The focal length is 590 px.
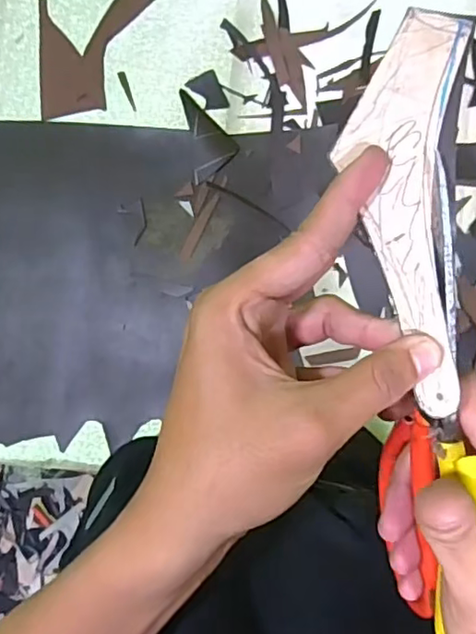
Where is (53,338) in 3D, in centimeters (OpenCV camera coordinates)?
(-19.9, 2.3, 63.7)

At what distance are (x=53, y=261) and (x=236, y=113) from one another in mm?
252

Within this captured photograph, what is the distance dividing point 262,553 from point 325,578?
0.035 metres

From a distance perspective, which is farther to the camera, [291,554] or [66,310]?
[66,310]

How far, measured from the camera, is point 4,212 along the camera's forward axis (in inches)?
24.33

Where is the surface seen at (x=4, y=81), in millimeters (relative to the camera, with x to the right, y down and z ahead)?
(-252, -254, 626)

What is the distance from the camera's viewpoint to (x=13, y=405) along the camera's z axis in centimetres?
63.4

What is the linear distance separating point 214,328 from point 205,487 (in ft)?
0.188

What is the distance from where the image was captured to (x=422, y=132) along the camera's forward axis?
234 mm

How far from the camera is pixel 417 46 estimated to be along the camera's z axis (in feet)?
0.753

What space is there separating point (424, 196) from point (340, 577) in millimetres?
207

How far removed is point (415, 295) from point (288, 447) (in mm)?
80

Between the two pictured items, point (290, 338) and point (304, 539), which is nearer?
point (290, 338)

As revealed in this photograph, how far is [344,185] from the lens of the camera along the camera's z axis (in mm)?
226

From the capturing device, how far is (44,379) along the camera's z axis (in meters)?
0.639

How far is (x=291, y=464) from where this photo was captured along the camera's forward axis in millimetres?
207

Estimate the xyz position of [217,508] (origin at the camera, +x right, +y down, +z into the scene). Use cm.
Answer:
(-0.7, 6.7, 21.1)

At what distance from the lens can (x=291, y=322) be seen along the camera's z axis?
10.53 inches

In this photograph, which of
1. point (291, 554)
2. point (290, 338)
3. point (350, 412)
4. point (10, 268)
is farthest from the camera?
point (10, 268)

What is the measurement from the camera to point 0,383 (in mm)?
630

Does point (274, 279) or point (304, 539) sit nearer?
point (274, 279)

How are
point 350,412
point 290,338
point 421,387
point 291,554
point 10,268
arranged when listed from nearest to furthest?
point 350,412, point 421,387, point 290,338, point 291,554, point 10,268
